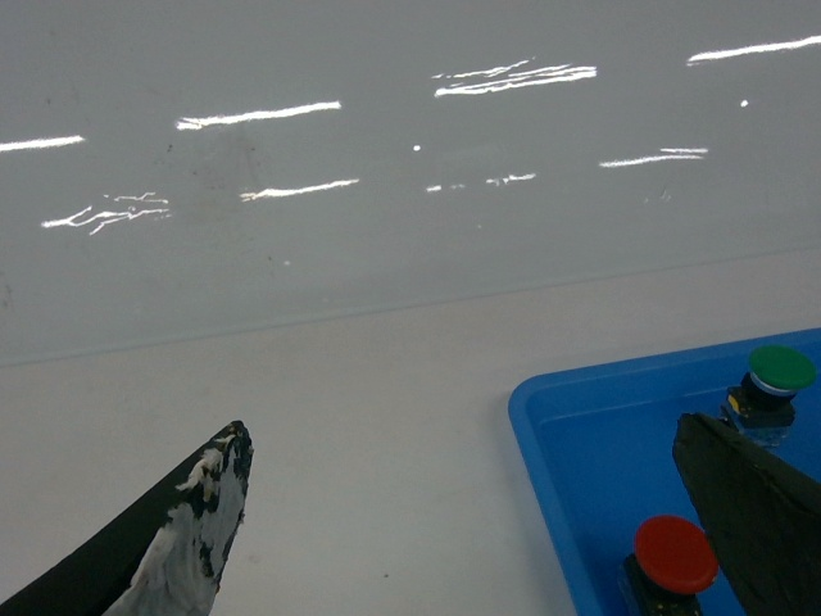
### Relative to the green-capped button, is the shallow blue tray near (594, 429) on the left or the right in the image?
left

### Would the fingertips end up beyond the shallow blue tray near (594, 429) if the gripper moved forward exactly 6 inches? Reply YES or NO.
NO

